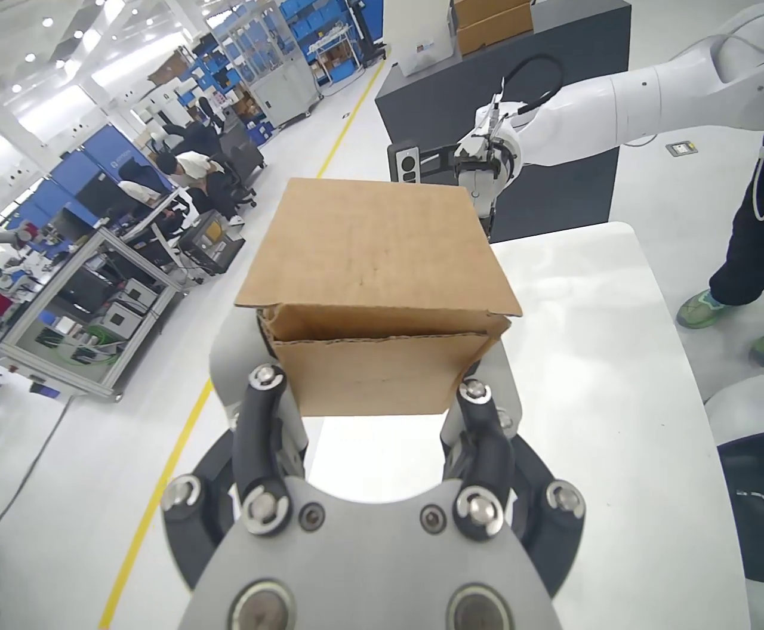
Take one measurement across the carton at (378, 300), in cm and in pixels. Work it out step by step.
Physical span ~ 10.6 cm
Edge pixels: (378, 181), (378, 414)
Span in the image = 414 - 181 = 233 px
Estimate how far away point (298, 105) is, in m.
5.158
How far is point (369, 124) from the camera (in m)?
3.554
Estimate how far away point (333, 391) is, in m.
0.116
